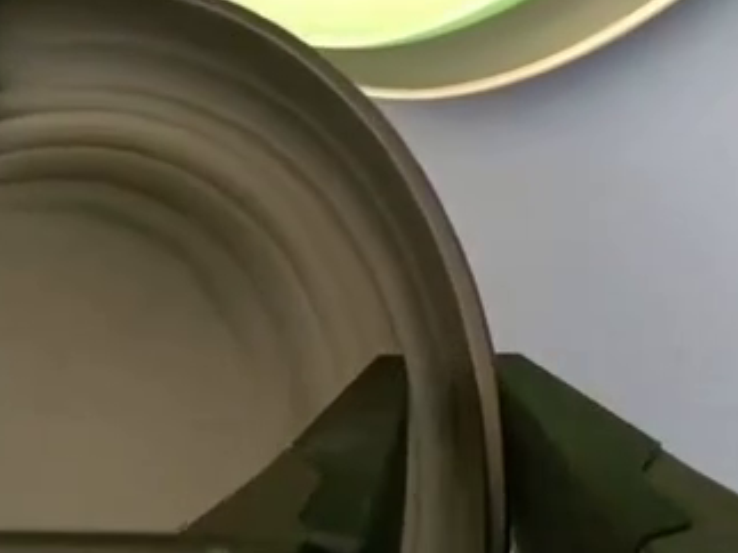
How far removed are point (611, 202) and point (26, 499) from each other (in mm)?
169

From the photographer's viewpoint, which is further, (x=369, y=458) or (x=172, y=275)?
(x=172, y=275)

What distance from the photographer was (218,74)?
13.0 centimetres

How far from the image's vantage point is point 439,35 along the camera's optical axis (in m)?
0.224

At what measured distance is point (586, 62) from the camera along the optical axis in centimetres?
22.8

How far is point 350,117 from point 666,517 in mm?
75

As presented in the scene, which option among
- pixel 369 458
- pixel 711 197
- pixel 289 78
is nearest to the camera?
pixel 369 458

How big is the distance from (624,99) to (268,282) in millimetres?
138

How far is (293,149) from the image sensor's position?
0.128m

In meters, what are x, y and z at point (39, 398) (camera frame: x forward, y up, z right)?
(0.141, -0.023, -0.062)

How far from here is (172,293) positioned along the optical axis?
5.53 inches

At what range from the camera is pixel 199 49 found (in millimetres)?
129

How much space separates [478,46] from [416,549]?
17.0 cm

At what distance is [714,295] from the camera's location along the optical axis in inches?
7.76

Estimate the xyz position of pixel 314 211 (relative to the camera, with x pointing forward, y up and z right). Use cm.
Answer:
(12.8, 1.1, -0.9)

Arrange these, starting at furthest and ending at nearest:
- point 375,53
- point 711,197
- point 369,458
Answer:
point 375,53 → point 711,197 → point 369,458

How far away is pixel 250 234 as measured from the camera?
13.6 cm

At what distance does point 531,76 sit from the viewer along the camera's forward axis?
0.239 meters

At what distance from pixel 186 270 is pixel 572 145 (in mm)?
137

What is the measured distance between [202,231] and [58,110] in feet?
0.125

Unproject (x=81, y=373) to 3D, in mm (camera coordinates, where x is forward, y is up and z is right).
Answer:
(141, -18, -54)

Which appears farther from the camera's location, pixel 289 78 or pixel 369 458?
pixel 289 78

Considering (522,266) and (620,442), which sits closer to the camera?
(620,442)
